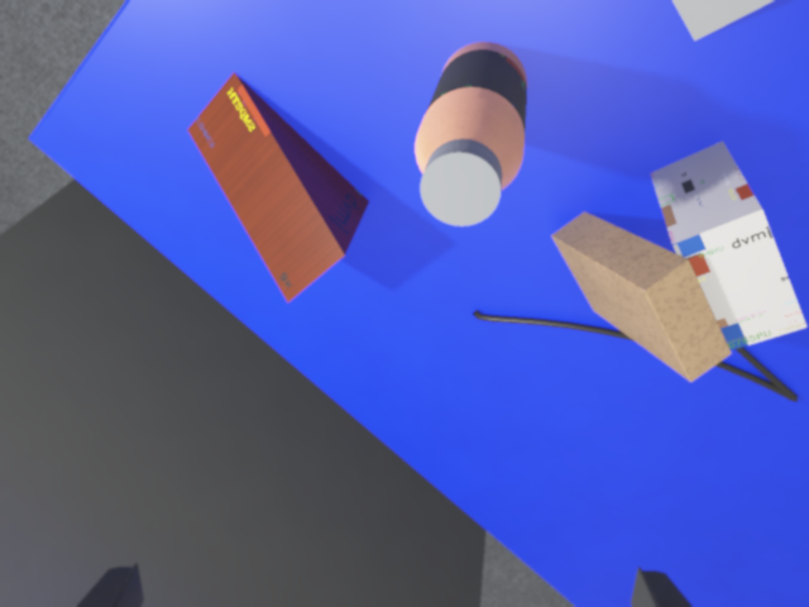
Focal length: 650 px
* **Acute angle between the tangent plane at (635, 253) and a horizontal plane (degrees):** 90
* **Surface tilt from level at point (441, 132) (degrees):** 68
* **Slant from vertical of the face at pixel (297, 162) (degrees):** 1
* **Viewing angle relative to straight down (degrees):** 38
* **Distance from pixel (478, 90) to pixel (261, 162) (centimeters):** 14
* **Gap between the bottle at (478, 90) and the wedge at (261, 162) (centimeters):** 7
